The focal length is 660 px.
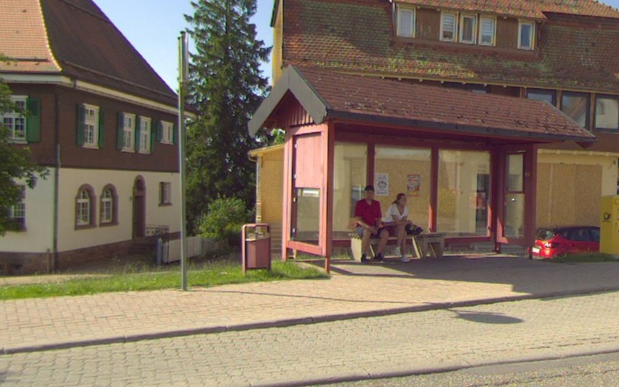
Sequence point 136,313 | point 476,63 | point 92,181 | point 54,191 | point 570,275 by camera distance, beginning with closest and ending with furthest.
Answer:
1. point 136,313
2. point 570,275
3. point 476,63
4. point 54,191
5. point 92,181

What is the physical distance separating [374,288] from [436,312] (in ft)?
4.44

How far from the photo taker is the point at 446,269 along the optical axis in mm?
10673

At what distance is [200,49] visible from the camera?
2243 inches

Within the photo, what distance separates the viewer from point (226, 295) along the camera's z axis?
8506mm

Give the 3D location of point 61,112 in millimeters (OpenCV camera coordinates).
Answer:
(-10486, -3371, 31117)

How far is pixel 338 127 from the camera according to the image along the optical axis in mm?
12787

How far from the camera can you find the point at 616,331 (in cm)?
694

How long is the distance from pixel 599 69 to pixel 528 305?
2210 centimetres

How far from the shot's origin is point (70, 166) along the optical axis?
31.8m

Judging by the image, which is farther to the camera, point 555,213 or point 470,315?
point 555,213

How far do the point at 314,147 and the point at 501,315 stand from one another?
14.2ft

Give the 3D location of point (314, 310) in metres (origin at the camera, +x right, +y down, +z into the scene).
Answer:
(0.08, 1.32, 7.86)

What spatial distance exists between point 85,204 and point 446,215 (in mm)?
17252

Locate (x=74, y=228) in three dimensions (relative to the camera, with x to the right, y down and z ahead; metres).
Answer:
(-10.35, 1.54, 32.19)

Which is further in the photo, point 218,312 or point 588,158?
point 588,158

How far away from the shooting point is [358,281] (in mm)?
9423

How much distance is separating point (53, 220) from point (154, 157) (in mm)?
10208

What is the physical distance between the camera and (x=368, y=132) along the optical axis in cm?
1271

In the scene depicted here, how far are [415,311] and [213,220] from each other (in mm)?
43671

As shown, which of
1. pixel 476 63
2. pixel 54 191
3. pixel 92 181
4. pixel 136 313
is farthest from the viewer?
pixel 92 181

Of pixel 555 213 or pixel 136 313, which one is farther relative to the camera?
pixel 555 213

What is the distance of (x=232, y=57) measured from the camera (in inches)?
2238
